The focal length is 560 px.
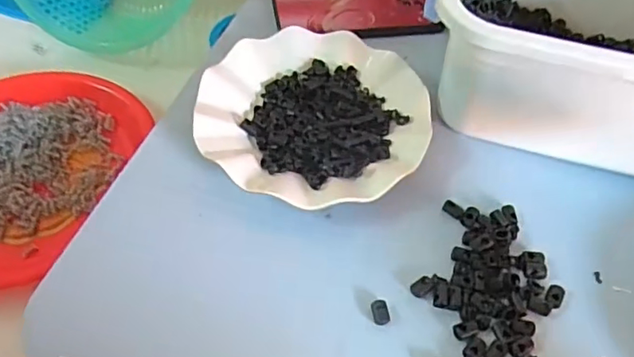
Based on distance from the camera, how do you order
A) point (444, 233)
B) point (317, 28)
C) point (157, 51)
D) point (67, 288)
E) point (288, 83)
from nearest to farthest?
point (67, 288)
point (444, 233)
point (288, 83)
point (317, 28)
point (157, 51)

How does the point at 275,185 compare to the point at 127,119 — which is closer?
the point at 275,185

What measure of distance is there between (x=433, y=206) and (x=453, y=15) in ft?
0.453

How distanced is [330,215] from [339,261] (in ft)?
0.124

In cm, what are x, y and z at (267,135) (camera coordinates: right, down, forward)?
(-3.9, -3.4, 43.6)

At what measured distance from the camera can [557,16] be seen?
511 millimetres

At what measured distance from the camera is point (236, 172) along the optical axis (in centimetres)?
40.2

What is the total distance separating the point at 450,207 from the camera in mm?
417

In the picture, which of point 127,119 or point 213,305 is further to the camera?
point 127,119

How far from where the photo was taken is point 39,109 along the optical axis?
524mm

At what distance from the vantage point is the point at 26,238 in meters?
0.465

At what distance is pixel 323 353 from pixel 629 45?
0.394 metres

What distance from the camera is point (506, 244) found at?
39.6 centimetres

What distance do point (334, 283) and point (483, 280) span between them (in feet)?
0.335

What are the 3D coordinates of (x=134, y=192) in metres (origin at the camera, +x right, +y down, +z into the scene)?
(-0.132, 0.010, 0.400)

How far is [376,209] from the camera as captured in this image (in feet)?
1.360

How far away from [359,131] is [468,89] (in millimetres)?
90

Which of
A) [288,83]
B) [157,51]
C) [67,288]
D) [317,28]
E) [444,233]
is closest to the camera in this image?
[67,288]

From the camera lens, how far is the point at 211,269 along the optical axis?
0.383m

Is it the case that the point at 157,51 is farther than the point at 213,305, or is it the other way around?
the point at 157,51

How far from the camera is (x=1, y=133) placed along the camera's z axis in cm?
50.4

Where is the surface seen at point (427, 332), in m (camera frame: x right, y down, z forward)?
(0.072, 0.100, 0.362)

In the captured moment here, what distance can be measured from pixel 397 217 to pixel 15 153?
0.344 m
